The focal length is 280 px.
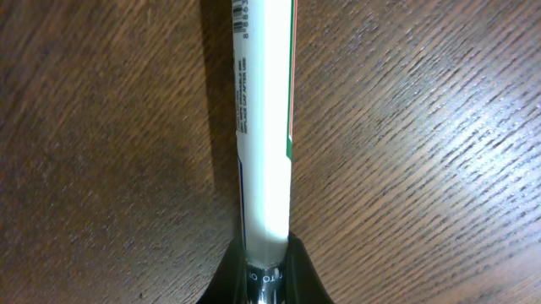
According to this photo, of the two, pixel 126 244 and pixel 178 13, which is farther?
pixel 126 244

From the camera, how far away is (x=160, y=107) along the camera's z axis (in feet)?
0.272

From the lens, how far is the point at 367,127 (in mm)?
87

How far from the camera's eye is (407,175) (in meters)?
0.092

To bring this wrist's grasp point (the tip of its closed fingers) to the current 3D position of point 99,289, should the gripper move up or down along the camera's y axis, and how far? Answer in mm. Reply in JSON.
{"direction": "down", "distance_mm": 19}

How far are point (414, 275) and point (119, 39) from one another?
13.1 centimetres

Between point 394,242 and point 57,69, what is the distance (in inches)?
4.91

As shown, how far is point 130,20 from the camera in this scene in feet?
0.247

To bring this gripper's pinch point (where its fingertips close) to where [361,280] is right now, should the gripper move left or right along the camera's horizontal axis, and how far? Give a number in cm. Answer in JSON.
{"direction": "right", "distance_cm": 3.7}

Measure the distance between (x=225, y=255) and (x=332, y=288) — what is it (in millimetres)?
53

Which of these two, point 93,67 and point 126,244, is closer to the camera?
point 93,67

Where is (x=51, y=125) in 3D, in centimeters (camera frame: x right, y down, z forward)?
(-6.7, -0.8, 8.4)

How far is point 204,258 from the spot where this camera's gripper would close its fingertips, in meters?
0.025

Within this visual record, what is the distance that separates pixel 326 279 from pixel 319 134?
2.29 inches

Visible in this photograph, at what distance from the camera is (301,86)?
8.2 cm

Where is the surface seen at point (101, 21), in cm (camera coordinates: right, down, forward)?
(-4.6, -3.6, 7.5)

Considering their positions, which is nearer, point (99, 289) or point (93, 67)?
point (93, 67)

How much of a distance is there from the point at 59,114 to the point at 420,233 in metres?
0.128

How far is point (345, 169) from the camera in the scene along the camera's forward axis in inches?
3.58

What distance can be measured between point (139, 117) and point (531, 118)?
122 mm

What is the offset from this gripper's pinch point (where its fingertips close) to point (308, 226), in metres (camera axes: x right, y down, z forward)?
(0.014, -0.008, 0.003)

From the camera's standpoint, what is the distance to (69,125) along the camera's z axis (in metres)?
0.085

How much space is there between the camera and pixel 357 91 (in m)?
0.083

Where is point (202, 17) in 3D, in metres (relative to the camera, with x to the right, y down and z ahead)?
(-0.018, -0.037, 0.075)

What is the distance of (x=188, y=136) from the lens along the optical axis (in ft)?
0.282
